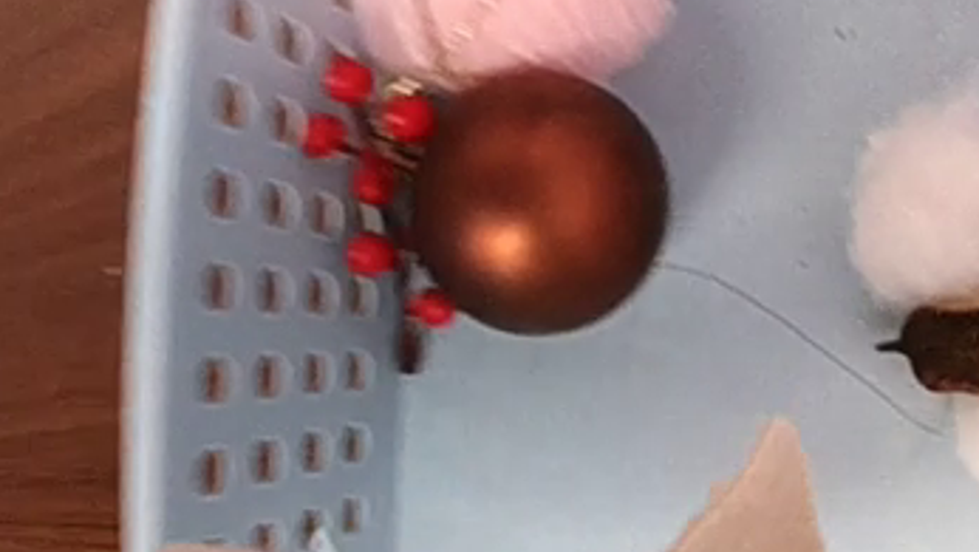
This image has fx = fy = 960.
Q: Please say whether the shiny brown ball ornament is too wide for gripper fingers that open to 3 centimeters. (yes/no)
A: yes
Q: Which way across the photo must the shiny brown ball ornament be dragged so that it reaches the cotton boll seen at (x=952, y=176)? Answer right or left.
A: right
